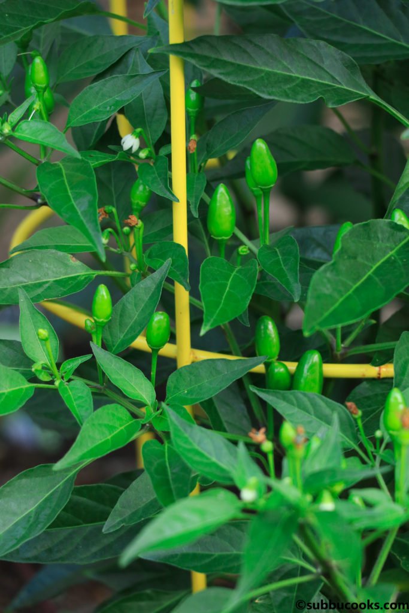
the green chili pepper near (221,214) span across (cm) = 1.1
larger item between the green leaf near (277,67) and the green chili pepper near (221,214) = green leaf
